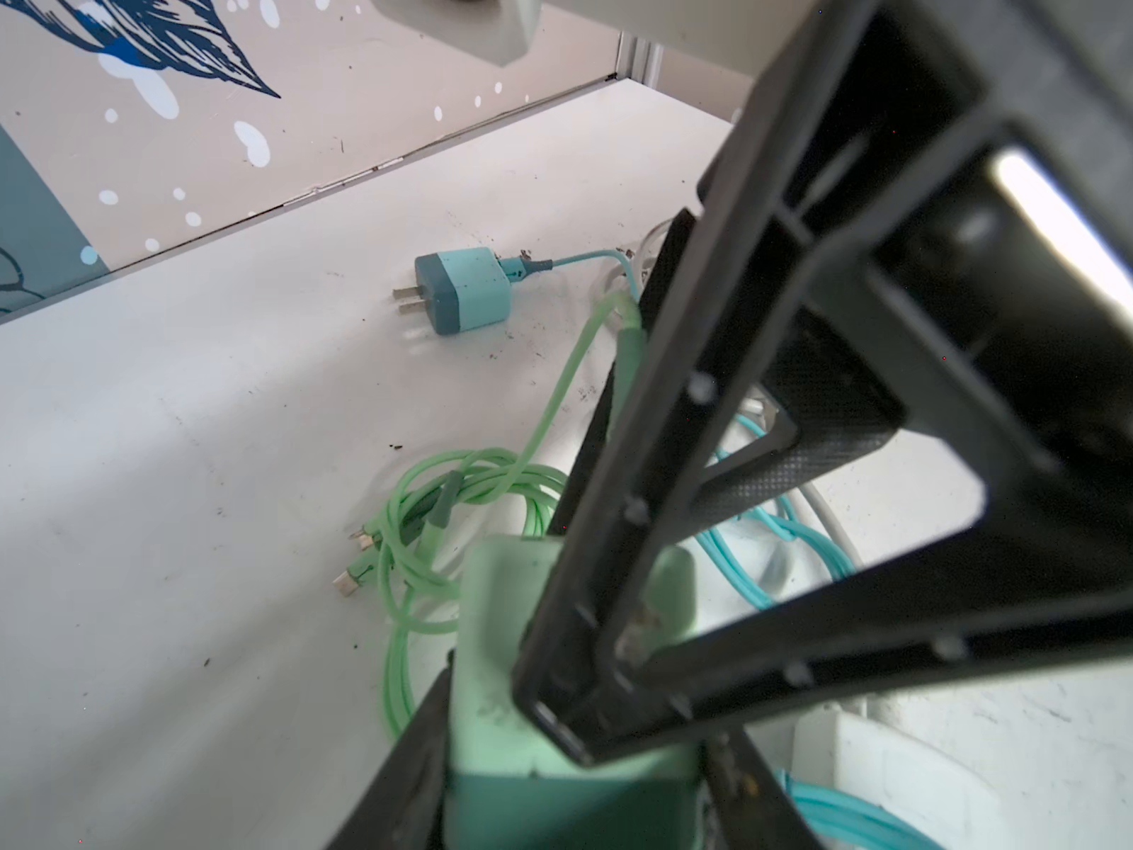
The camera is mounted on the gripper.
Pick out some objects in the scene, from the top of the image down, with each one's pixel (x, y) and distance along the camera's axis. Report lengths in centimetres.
1. blue power adapter: [459, 290], 25.8 cm
2. green cable: [405, 537], 18.7 cm

